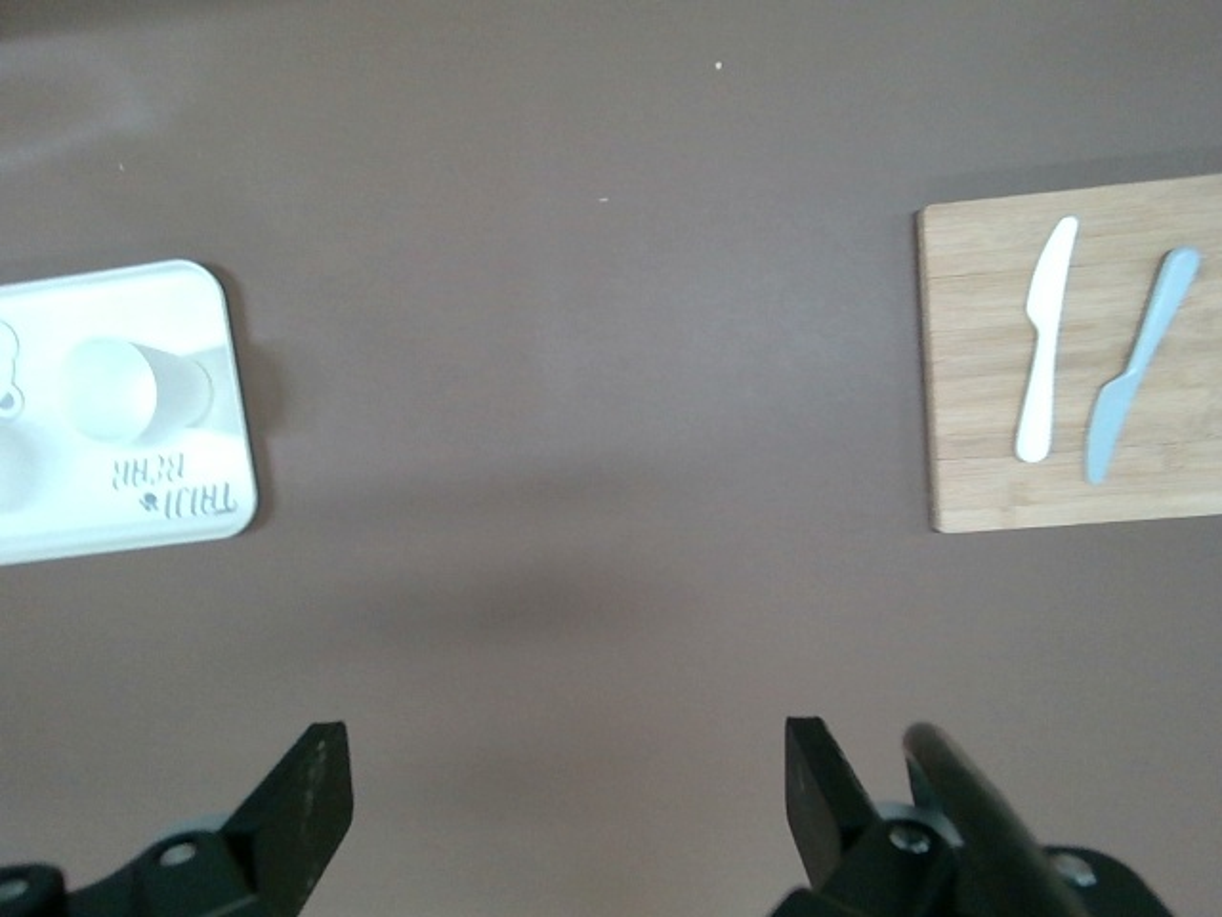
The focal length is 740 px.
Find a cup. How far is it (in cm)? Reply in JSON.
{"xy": [128, 392], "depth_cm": 53.2}
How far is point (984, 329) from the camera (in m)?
0.53
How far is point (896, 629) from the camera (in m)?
0.56
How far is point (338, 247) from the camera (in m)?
0.57
